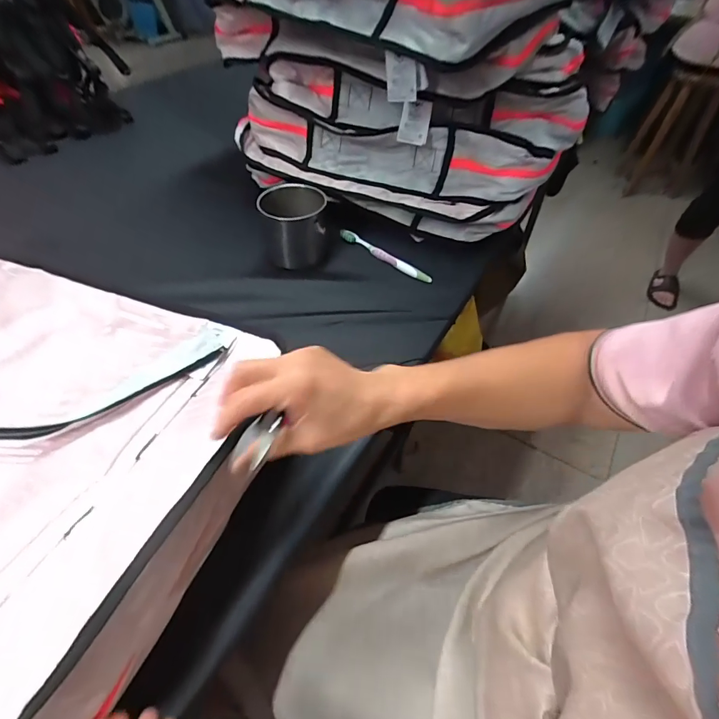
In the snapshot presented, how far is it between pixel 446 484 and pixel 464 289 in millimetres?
794

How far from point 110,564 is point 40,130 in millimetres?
1152

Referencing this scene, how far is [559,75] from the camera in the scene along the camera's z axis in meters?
0.594

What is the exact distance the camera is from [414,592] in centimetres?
44.9

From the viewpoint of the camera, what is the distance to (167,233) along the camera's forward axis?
818mm

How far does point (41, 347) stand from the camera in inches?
16.91

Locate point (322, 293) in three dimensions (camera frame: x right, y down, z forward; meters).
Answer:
(-0.055, -0.098, 0.603)

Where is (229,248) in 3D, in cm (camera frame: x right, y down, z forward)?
(-24.9, -21.2, 77.6)

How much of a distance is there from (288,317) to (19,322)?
302 millimetres

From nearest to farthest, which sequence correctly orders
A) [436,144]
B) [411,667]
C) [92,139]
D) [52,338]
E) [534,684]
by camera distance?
1. [534,684]
2. [411,667]
3. [52,338]
4. [436,144]
5. [92,139]

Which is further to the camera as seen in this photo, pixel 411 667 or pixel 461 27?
pixel 461 27

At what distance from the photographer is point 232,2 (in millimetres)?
619

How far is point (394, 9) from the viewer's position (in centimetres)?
47.6

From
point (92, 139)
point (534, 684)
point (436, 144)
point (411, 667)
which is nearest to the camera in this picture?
point (534, 684)

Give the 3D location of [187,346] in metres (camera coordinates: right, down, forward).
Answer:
(-0.176, -0.014, 0.417)

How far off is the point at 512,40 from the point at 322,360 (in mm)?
508

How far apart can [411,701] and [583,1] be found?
1.017m

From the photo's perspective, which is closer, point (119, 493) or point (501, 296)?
point (119, 493)

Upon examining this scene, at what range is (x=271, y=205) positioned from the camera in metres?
0.616

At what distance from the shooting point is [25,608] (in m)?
0.254

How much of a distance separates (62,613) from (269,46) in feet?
2.428

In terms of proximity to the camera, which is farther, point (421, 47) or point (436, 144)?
point (436, 144)

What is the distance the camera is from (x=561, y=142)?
61.2 cm
